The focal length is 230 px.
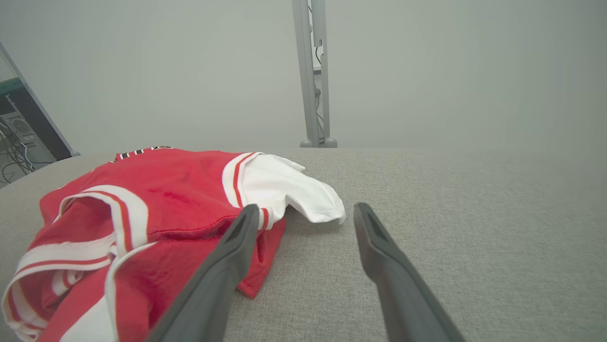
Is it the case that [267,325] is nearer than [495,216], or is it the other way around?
[267,325]

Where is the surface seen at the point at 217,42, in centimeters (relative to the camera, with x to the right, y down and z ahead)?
(-21.9, -37.7, 59.1)

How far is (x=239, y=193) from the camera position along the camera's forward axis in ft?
0.64

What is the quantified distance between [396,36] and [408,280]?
0.62m

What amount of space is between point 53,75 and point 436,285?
3.741 feet

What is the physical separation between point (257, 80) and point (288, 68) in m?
0.09

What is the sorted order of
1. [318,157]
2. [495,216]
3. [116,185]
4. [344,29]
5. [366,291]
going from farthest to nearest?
1. [344,29]
2. [318,157]
3. [495,216]
4. [366,291]
5. [116,185]

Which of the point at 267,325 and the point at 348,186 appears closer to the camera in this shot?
the point at 267,325

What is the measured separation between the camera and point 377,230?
0.296 feet

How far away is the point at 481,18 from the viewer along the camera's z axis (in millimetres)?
477

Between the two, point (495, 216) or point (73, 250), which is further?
point (495, 216)

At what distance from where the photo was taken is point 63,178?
39.7 centimetres

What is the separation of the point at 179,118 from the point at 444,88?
29.89 inches

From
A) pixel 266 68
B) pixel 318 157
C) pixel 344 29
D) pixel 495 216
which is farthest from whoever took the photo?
pixel 266 68

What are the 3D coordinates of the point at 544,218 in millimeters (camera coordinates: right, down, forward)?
(242, 29, 225)

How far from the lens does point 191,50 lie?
0.61 m

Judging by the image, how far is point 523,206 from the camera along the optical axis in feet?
0.79

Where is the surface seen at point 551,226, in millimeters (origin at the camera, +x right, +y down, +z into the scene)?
(240, 35, 216)

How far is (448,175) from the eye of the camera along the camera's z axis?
0.30 meters

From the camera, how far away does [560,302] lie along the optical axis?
15.8cm

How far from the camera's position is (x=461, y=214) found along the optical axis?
0.24 meters

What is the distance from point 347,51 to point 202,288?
0.64m

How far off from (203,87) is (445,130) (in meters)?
0.69
